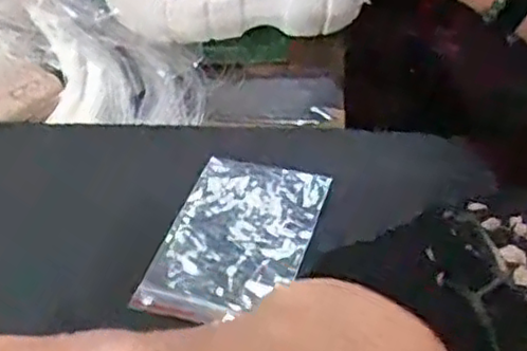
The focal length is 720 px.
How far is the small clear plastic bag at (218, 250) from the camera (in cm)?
36.9
